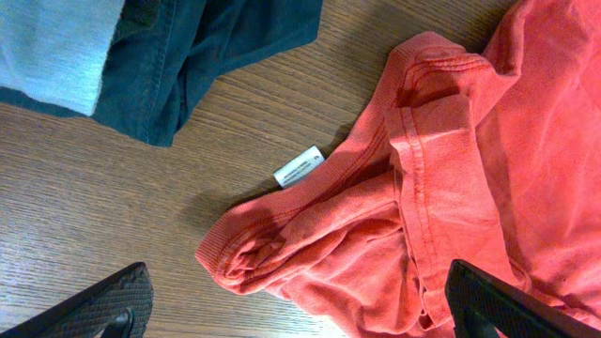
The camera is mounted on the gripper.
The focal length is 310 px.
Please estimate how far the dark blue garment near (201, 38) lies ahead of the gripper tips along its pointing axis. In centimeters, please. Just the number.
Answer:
8.6
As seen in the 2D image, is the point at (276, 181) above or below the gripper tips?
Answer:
above
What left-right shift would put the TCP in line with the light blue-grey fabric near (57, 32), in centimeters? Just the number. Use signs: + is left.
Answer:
7.9
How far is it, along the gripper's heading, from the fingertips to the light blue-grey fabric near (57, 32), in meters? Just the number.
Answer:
0.037
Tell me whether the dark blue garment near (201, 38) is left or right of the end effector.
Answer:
left
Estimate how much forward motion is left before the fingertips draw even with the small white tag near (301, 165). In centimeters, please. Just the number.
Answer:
11.0
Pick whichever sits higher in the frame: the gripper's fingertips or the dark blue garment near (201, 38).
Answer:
the dark blue garment near (201, 38)
